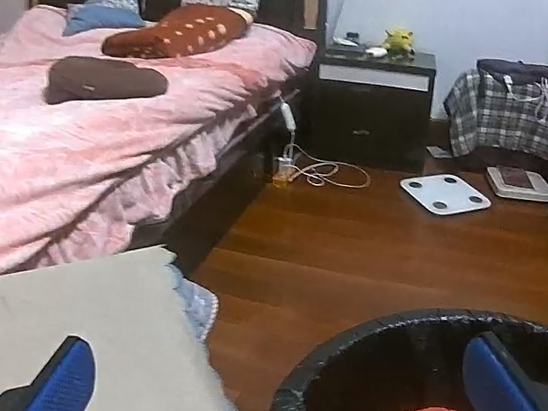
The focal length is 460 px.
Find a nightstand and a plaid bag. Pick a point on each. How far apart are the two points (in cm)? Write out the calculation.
Nightstand: pixel (368, 112), depth ≈ 184.1 cm
Plaid bag: pixel (539, 119), depth ≈ 171.6 cm
Offset in the image plane ≈ 74.4 cm
Depth offset = 184.1 - 171.6 = 12.5 cm
Distance = √(offset in the image plane² + depth offset²) = √(74.4² + 12.5²) = 75.4 cm
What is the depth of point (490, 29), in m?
1.848
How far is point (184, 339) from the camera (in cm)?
40.2
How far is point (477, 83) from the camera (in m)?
1.740
